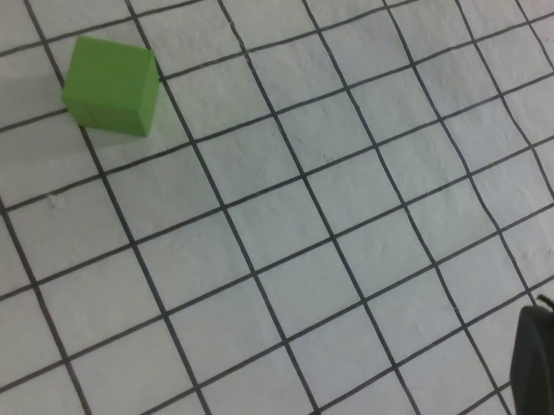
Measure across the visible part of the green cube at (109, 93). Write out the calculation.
Actual span ≈ 4.4 cm
Endpoints: (103, 129), (119, 43)
Span in pixels = √((119 − 103)² + (129 − 43)²) = 87 px
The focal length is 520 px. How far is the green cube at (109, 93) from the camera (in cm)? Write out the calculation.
Depth = focal length × actual span ÷ span in pixels = 520 × 4.4 ÷ 87 = 26.3 cm
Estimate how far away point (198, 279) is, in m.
0.27
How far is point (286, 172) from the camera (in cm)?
29.3
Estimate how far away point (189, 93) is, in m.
0.29
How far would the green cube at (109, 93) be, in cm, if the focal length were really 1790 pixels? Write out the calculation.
Depth = focal length × actual span ÷ span in pixels = 1790 × 4.4 ÷ 87 = 90.5 cm
